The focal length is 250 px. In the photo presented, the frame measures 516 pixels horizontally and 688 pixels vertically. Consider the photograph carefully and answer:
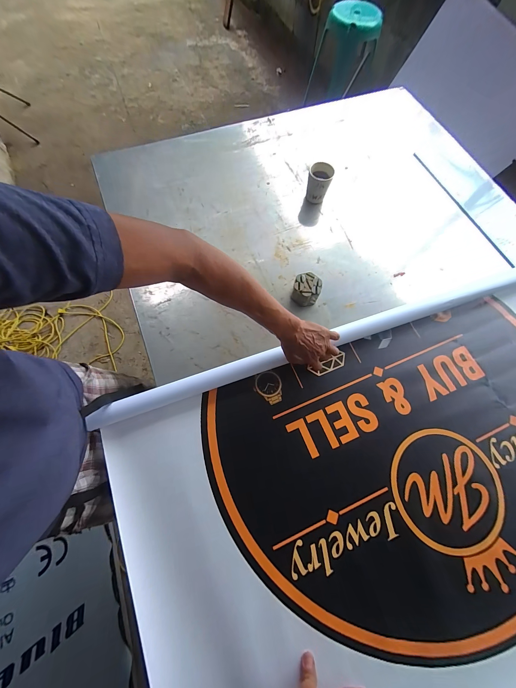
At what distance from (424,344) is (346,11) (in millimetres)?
1925

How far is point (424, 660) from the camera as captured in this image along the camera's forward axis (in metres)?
0.430

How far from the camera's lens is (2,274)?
174mm

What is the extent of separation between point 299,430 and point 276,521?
184 mm

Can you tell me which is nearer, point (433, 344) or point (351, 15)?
point (433, 344)

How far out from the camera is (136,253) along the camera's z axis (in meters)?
0.266

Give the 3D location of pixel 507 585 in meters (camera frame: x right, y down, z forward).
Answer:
(0.478, 0.464, 0.470)

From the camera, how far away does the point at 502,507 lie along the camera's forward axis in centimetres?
51.1

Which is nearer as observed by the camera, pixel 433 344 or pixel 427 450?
pixel 427 450

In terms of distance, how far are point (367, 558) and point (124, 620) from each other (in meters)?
1.202

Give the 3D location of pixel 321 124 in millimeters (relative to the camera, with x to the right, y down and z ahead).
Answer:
(224, -780, 871)

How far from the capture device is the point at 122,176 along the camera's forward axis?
2.472 feet

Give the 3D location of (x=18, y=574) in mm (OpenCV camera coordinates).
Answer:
(-762, 731, 779)

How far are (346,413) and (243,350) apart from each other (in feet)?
0.940

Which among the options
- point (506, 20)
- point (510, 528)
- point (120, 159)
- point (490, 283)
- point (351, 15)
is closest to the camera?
point (510, 528)

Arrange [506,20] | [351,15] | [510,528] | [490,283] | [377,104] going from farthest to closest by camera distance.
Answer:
[351,15], [506,20], [377,104], [490,283], [510,528]

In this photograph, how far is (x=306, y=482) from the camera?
520 mm

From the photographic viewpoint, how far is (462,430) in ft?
1.840

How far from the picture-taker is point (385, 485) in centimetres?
52.2

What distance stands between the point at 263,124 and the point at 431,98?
1322mm

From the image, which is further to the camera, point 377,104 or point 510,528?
point 377,104

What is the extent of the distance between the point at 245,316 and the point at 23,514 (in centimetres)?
50.8

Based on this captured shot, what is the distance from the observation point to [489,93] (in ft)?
4.252
